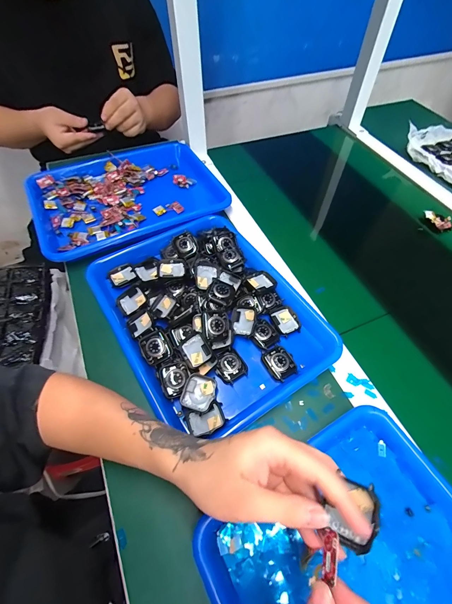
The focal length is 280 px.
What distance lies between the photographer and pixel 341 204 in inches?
41.19

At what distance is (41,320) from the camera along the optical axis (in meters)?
0.53

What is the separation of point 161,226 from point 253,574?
1.559 ft

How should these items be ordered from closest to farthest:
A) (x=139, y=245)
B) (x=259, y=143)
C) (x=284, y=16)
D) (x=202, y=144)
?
(x=139, y=245) → (x=202, y=144) → (x=259, y=143) → (x=284, y=16)

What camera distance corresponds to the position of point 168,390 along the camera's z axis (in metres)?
0.34

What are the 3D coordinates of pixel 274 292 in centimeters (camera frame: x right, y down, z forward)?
(7.5, -1.0, 41.2)

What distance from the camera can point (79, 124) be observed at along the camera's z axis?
2.170 ft

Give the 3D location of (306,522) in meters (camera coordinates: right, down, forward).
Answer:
(0.057, 0.156, 0.179)

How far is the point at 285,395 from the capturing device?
0.32 meters

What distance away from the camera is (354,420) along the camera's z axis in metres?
0.30

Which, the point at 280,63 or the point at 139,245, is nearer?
the point at 139,245

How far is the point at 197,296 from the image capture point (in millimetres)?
402

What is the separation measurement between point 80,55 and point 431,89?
1622 mm

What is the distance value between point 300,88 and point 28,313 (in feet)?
4.36

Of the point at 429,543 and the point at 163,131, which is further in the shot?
the point at 163,131

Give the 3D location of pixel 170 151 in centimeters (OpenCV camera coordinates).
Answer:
(-11.5, -31.7, 63.1)

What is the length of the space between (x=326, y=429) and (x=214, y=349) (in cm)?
16.8

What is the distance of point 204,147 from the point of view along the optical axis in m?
0.64

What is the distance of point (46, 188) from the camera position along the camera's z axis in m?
0.56

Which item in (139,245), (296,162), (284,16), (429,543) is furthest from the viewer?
(284,16)

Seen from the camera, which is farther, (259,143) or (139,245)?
(259,143)

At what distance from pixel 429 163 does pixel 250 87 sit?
829 millimetres

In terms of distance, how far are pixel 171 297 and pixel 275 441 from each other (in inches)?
10.42
